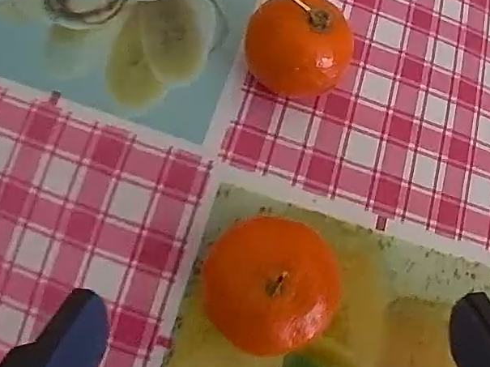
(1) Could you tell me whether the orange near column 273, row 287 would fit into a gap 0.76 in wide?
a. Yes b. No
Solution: b
